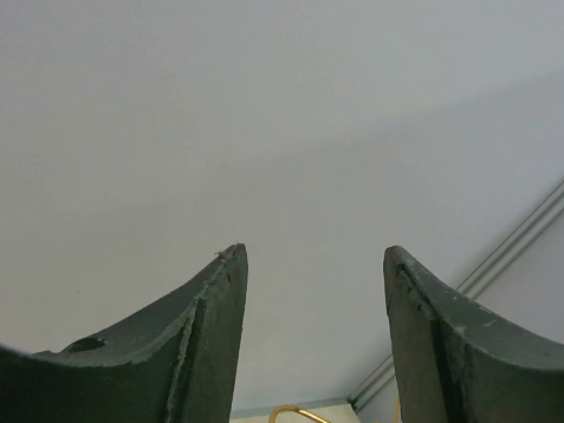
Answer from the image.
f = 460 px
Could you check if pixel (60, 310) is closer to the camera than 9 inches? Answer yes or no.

no

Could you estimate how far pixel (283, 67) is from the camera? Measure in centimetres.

37.8 centimetres

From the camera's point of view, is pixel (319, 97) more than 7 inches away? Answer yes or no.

yes

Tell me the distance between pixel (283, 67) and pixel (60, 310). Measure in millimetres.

303 millimetres

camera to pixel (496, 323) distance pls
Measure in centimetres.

8.4 centimetres

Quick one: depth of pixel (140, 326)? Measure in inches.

3.4 inches

